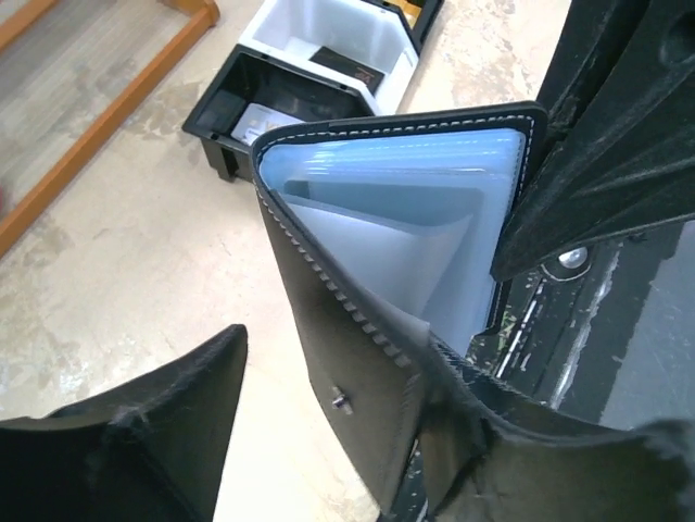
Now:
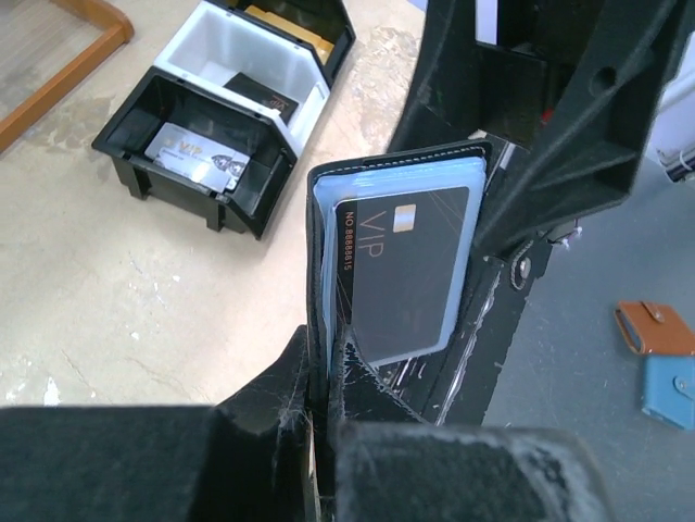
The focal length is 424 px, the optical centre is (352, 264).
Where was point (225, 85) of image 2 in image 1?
[309, 58]
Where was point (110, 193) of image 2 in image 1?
[200, 176]
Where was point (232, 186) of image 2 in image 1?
hidden
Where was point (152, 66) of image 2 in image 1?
[237, 44]
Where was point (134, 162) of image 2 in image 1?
[221, 142]
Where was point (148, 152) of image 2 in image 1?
[234, 134]
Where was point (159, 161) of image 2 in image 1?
[245, 142]
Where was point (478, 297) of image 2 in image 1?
[591, 281]
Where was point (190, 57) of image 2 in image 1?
[273, 32]
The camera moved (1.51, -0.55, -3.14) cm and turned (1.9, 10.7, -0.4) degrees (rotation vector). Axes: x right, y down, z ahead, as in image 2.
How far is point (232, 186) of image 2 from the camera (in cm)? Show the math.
In image 1: hidden, so can't triangulate
Depth by eye ≈ 50.3 cm
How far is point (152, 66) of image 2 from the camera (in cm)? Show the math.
In image 1: (237, 44)
Lens distortion: small
Without the rotation = (237, 44) rotated by (-1.9, -10.7, 0.4) degrees = (151, 46)
Parallax in y = 46 - 66 = -20 px
Pixels from centre = 46 - 264 = -218 px
Depth = (focal length · move down - pixels from centre · move ahead) / parallax = (424 · (-0.55) - (-218) · (-3.14)) / (-20) = (-233.2 - 684.52) / (-20) = -917.72 / (-20) = 45.9 cm
